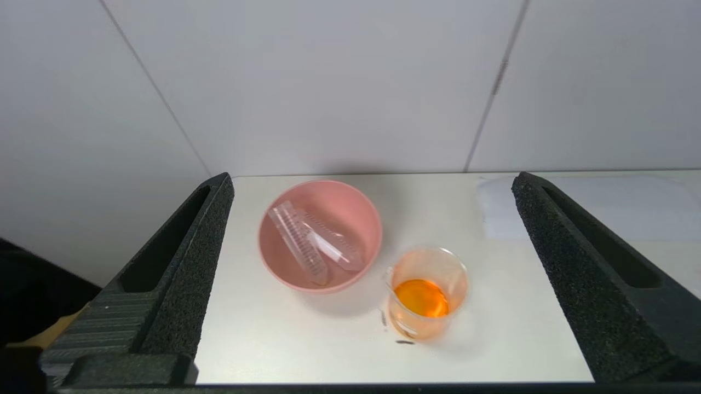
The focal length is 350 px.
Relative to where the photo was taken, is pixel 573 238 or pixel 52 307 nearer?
pixel 573 238

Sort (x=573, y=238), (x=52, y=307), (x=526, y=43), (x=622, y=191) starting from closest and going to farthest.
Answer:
(x=573, y=238) < (x=526, y=43) < (x=622, y=191) < (x=52, y=307)

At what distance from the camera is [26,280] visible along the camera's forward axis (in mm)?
798

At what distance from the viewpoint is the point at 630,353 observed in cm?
6.9

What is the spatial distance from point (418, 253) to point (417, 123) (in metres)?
0.177

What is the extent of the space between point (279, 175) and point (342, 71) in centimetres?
22.5

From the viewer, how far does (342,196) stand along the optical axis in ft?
1.545

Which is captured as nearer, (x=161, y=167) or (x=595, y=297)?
(x=595, y=297)

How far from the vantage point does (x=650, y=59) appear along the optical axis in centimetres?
37.8

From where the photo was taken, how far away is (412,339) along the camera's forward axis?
0.427m

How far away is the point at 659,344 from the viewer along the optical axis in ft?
0.204

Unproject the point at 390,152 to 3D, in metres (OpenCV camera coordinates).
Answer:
(0.064, -0.061, 0.514)

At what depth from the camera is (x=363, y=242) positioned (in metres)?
0.473

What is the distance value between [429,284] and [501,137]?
0.223m

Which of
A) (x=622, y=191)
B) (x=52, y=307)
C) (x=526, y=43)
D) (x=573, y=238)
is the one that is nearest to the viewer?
(x=573, y=238)

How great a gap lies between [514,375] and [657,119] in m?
0.368

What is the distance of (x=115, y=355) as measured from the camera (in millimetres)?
61

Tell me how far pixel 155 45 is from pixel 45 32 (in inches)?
3.94

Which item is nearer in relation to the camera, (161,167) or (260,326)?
(260,326)

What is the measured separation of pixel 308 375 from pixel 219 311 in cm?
14.4

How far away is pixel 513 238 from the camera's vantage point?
48.6 cm

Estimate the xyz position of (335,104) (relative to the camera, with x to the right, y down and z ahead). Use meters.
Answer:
(-0.014, -0.111, 0.437)

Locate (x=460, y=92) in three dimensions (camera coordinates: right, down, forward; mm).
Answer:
(135, -121, 420)
